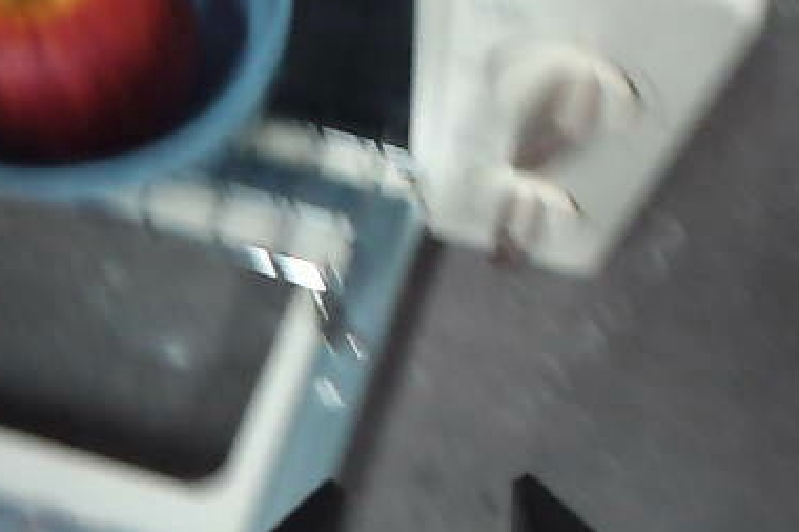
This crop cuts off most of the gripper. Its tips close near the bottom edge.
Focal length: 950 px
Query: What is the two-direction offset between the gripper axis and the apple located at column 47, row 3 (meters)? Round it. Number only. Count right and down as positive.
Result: [-0.10, -0.05]
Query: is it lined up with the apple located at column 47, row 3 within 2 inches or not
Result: no
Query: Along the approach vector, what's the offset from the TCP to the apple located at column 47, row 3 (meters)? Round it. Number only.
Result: 0.16
